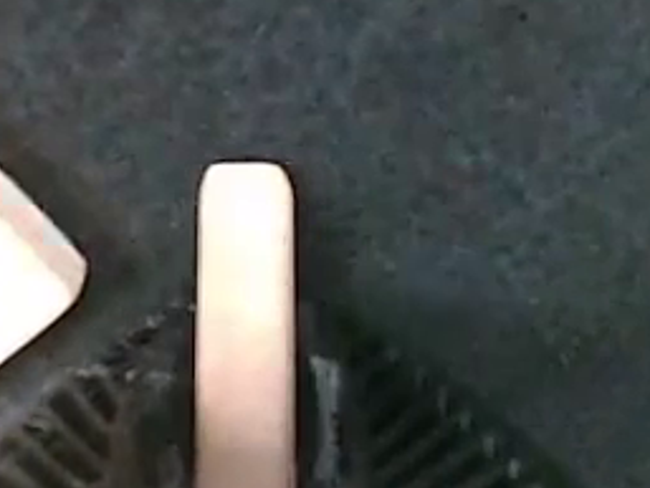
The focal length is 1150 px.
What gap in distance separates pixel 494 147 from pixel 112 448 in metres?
0.048

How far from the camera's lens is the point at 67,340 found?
0.399 feet

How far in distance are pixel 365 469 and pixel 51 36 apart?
50 mm

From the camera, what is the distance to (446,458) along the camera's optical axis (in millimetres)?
105

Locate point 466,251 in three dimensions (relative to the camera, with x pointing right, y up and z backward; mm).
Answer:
(15, -1, -121)

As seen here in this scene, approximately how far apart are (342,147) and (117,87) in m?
0.023

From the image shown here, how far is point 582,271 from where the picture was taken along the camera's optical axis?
12.3 centimetres

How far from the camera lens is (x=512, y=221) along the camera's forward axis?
0.394 ft

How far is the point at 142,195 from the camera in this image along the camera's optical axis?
0.116 meters

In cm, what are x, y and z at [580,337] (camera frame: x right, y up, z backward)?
(2.8, -1.0, -12.6)

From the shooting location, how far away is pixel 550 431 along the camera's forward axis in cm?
13.1

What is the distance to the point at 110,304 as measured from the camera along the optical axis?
0.120 m

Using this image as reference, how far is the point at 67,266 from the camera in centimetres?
11.4

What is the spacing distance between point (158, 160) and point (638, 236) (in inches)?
2.01

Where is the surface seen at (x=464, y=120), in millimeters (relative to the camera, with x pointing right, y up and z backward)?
(14, 12, -115)

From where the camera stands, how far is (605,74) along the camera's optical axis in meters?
0.114

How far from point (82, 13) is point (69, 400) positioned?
37mm
